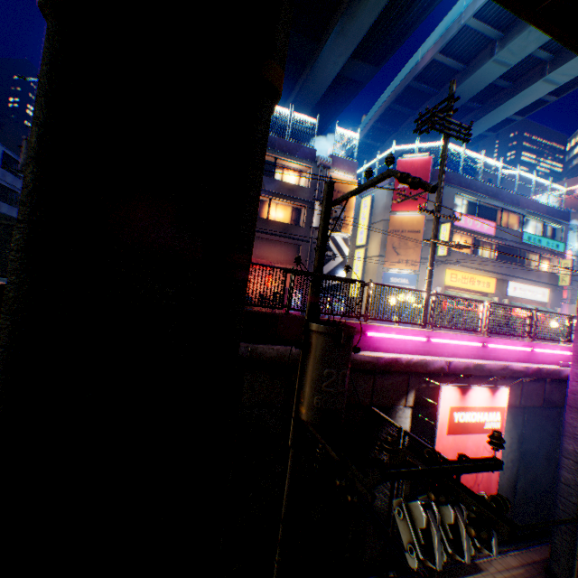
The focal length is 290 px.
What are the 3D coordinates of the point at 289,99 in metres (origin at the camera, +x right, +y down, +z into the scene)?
(0.06, -23.38, 35.72)

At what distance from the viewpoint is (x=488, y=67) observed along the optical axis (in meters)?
24.7

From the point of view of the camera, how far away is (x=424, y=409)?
340 inches

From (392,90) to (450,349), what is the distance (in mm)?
34186

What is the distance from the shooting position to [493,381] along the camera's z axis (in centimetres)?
948

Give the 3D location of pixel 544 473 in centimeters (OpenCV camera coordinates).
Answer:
(924, 669, 1047)

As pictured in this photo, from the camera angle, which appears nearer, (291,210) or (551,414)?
(551,414)

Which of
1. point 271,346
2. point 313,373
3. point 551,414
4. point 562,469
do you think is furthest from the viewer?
point 551,414

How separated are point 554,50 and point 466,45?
272 inches

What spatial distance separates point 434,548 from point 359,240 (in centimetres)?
2550

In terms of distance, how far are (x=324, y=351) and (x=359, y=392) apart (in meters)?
3.88

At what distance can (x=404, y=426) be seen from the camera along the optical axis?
839 centimetres

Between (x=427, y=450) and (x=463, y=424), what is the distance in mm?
6619

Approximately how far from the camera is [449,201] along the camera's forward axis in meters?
22.8

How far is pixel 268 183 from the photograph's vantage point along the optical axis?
20797mm

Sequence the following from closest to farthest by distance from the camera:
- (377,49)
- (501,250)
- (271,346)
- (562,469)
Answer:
(271,346) < (562,469) < (501,250) < (377,49)

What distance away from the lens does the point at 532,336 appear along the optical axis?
11.0 metres

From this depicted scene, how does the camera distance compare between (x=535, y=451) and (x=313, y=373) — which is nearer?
(x=313, y=373)

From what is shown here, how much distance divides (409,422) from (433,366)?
5.82 feet

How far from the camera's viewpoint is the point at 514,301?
84.8 ft

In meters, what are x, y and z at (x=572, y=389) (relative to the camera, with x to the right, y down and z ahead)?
(8.92, 3.17, 9.11)

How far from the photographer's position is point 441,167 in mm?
10383
